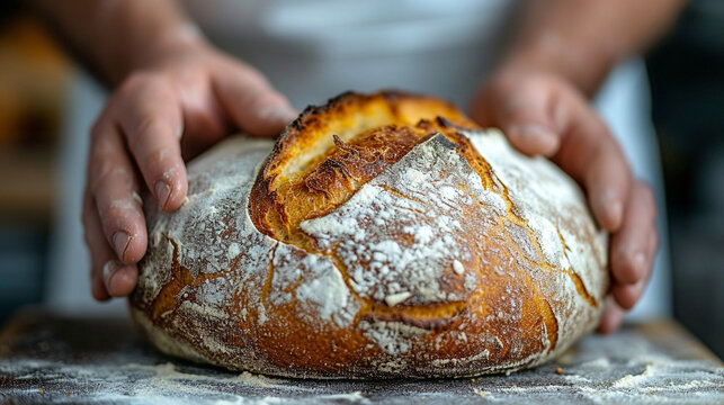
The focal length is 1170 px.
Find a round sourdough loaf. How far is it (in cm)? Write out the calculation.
Location: (373, 251)
Edges: (140, 264), (606, 244)
Apparent span = √((606 − 140)² + (264 − 244)²) = 466 px
Physical span ≈ 25.0 cm
Depth = focal length × physical span / apparent span = 1170 × 25.0 / 466 = 62.8 cm
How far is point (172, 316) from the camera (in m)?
0.643
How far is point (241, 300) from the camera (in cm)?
61.7
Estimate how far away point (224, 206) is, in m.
0.644
